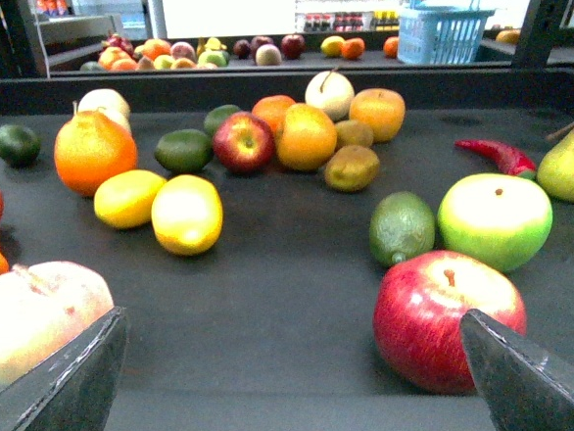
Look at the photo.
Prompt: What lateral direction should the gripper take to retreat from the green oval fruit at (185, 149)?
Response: right

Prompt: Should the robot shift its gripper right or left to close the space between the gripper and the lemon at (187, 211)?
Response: left

